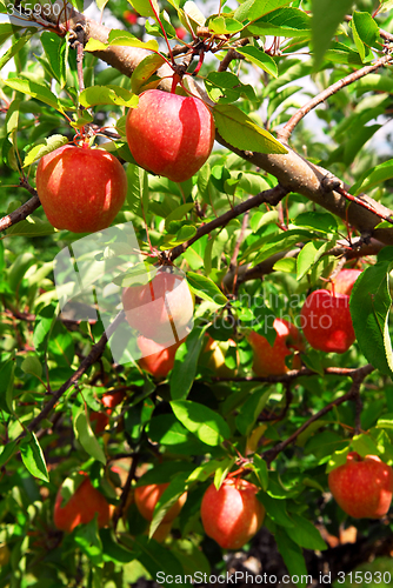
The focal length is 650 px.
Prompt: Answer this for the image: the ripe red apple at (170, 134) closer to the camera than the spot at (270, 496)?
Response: Yep.

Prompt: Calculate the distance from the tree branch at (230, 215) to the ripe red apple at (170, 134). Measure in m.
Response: 0.167 m.

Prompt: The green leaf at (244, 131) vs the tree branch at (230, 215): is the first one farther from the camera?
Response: Nope.

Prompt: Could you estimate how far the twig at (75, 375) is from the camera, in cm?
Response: 77.2 cm.

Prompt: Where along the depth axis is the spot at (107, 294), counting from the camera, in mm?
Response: 960 mm.

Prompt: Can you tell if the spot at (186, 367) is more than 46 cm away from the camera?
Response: Yep.

